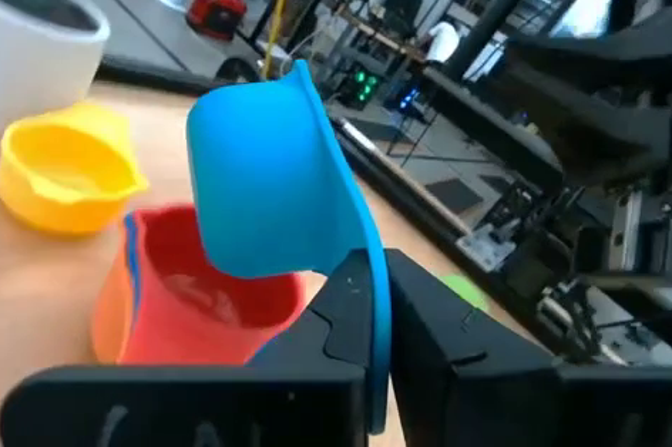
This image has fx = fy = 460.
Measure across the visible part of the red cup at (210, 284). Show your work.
Physical span ≈ 8.9 cm
Endpoints: (104, 284), (303, 284)
Span in pixels = 303 - 104 = 199 px
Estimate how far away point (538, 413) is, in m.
0.04
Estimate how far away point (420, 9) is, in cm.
411.4
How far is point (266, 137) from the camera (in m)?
0.12
